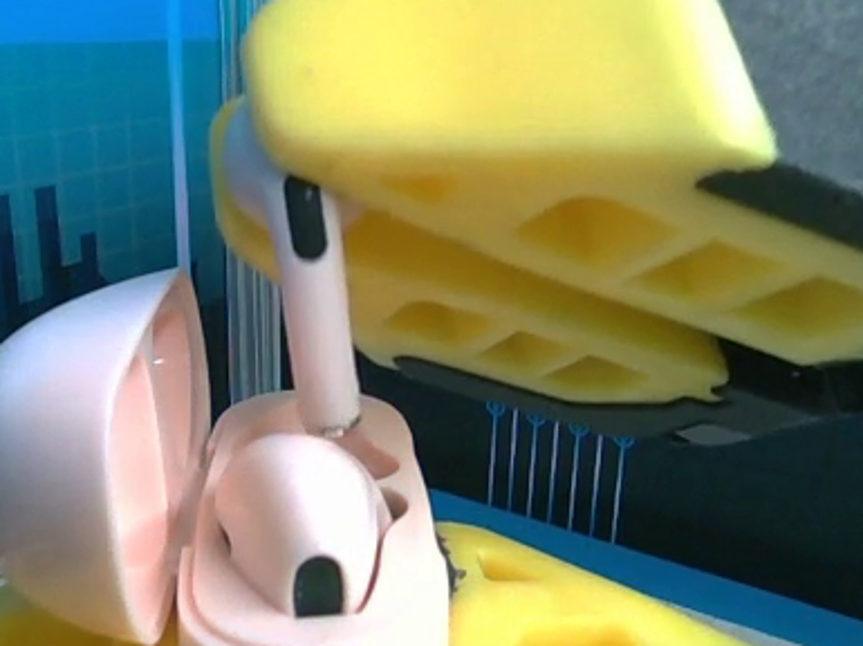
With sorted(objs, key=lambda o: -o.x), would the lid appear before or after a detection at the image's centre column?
after
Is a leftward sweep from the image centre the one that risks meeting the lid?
yes
